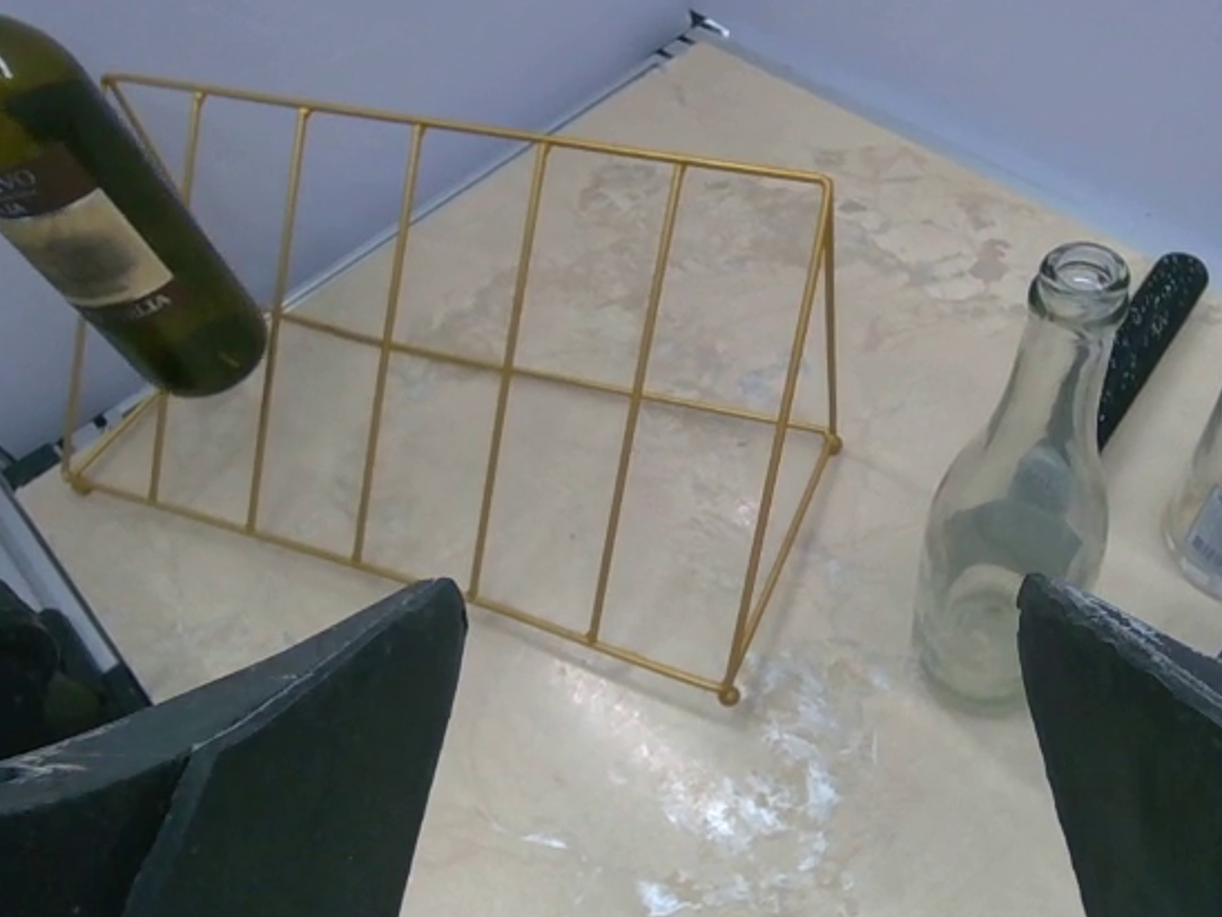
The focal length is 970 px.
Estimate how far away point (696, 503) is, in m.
0.64
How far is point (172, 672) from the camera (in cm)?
60.1
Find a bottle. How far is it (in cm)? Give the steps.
Pixel: (5, 114)
Opposite edges: (29, 258), (141, 155)
Size in the image = √((141 - 29)² + (258 - 155)²) = 152 px
Actual size ≈ 6.8 cm
Distance from the camera = focal length · actual size / size in the image = 970 · 6.8 / 152 = 43.4 cm
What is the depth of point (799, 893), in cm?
49.5
